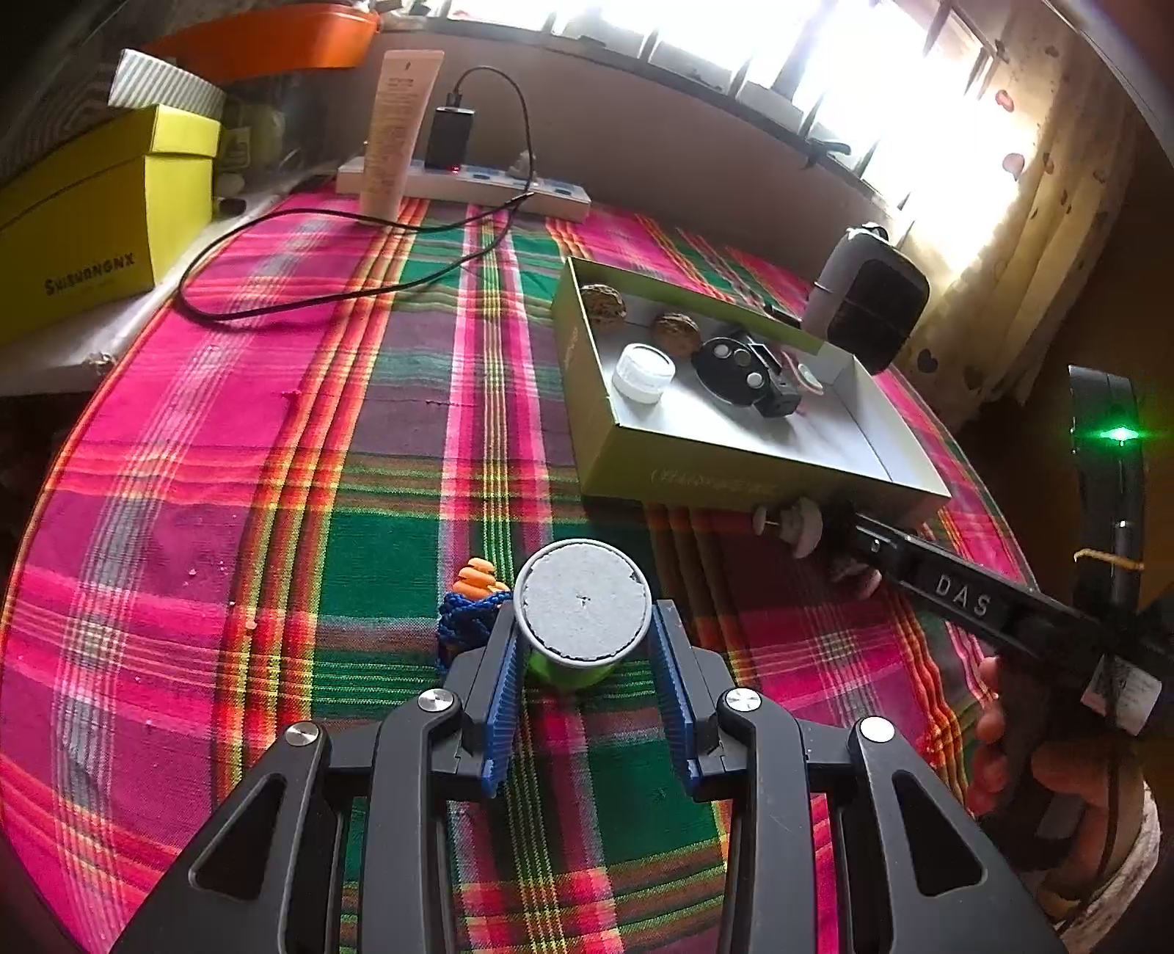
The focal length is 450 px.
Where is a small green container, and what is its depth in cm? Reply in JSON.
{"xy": [579, 624], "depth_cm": 10.5}
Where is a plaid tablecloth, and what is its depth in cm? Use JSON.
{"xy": [219, 442], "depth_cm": 12.9}
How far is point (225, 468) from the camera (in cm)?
12.4
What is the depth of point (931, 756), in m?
0.138
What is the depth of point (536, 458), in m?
0.173
